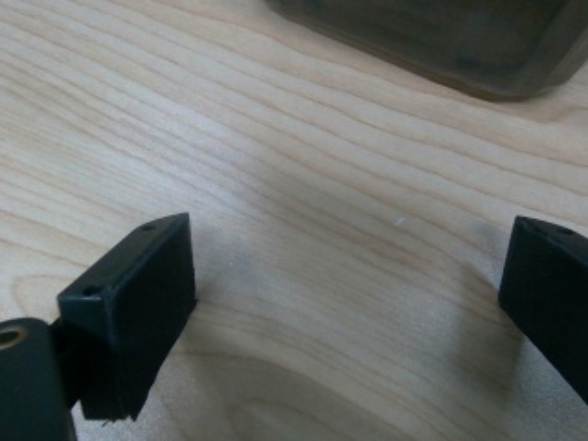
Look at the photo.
Q: Answer this for the image: the point at (140, 309) closer to the camera than the point at (493, 304)?
A: Yes.
Q: checking depth order, the point at (169, 225) or the point at (401, 158) nearer the camera?
A: The point at (169, 225).
Q: The point at (377, 260) closer than the point at (260, 19)?
A: Yes.
